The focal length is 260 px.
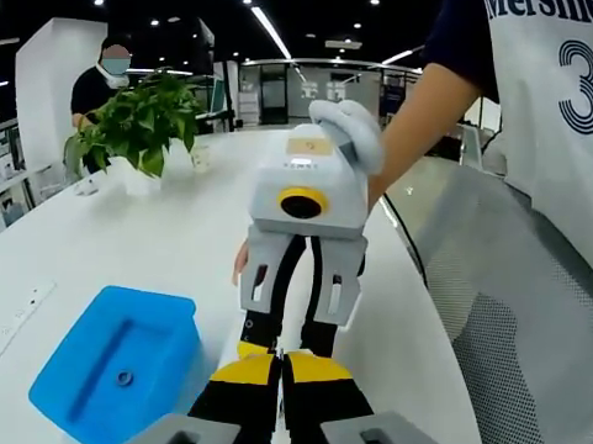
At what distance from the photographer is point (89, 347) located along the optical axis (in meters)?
0.179

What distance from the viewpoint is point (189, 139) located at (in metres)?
0.625

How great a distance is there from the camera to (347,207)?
0.484ft

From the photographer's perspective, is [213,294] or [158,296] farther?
[213,294]

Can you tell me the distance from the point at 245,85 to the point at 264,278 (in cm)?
591.6

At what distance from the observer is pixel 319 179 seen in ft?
0.441

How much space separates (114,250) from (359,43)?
579.5cm

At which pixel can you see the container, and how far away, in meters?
(77, 358), 0.158 meters

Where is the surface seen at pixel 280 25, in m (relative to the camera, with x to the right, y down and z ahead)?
(-0.212, -3.626, 3.770)

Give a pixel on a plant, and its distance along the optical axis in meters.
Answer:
(138, 119), 0.471 meters

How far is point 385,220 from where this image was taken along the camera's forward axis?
48.6 centimetres

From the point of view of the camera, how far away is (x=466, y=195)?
0.315m

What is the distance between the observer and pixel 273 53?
485.2 cm

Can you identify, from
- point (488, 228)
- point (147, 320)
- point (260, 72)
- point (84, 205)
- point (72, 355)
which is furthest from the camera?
point (260, 72)

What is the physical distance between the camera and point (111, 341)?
0.211 meters

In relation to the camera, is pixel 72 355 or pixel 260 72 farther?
pixel 260 72

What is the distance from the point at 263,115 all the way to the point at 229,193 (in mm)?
5336

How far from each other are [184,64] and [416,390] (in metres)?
5.456

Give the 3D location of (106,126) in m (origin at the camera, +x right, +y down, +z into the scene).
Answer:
(-0.454, -0.243, 0.477)
